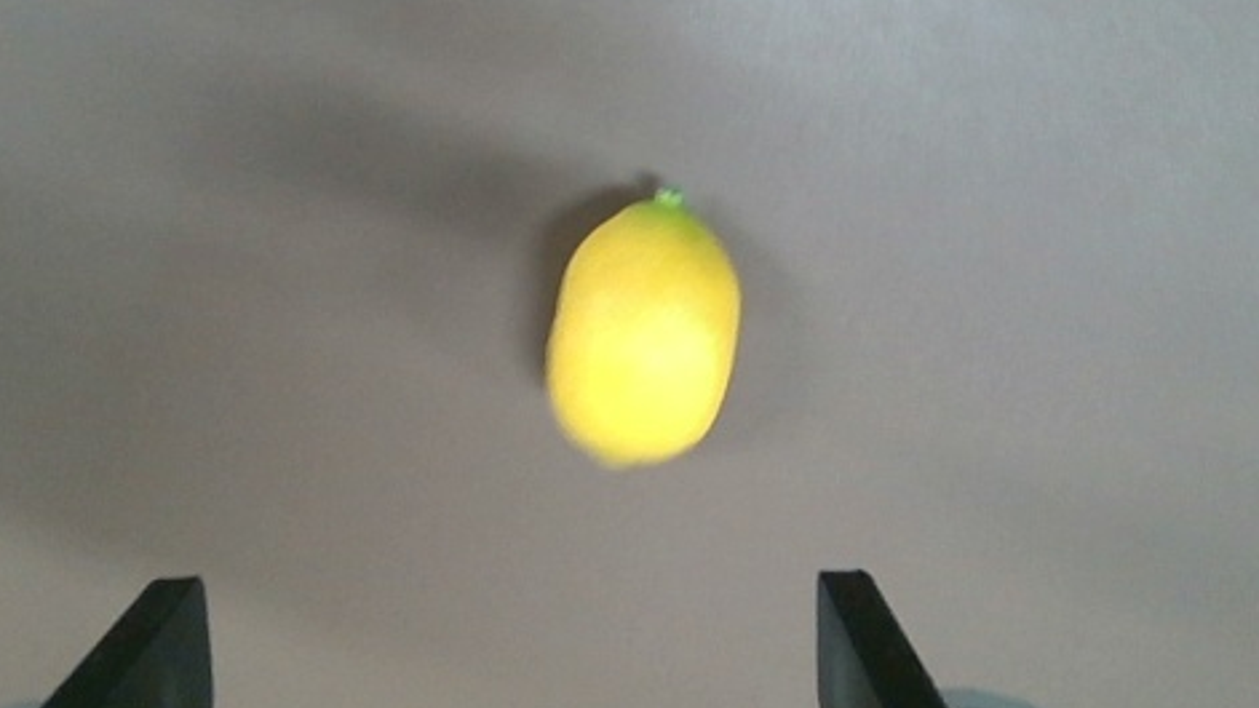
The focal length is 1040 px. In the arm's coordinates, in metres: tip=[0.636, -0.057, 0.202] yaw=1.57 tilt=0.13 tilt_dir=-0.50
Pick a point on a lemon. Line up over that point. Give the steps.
Lemon: at (645, 313)
Where the gripper would land: (576, 279)
Gap right in the image ≈ 0.022 m
Gap up in the image ≈ -0.007 m
Image right, in the arm's axes = (cos(yaw), sin(yaw)) = (cos(1.57), sin(1.57)) = (0.001, 1.000)
Image up, in the arm's axes = (-sin(yaw), cos(yaw)) = (-1.000, 0.001)
Move = gap right × image right + gap up × image up = 0.022 × (0.001, 1.000) + (-0.007) × (-1.000, 0.001) = (0.007, 0.022) m
Goal = tip + move = (0.636, -0.057) + (0.007, 0.022) = (0.643, -0.035) m
Length of the move = √(0.007² + 0.022²) = 0.023 m
Lined up before moving (within 0.02 m)? 0.023 ≥ 0.02, so no
